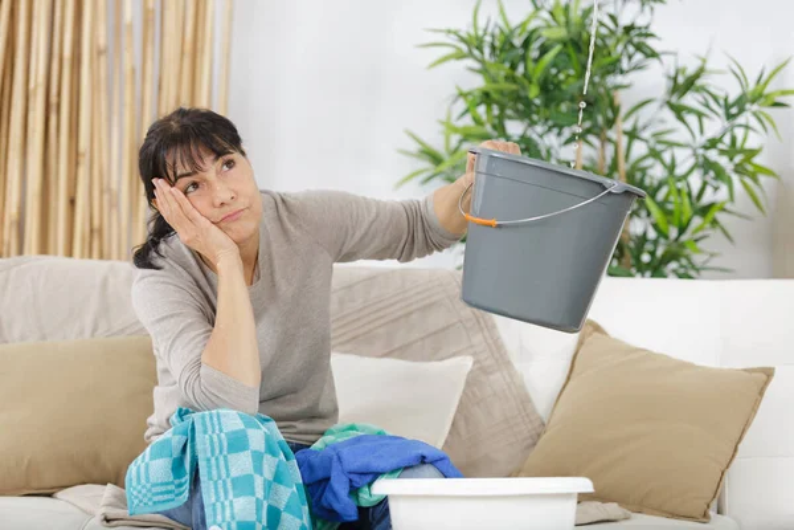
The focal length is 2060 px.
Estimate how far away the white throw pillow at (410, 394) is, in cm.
457.1
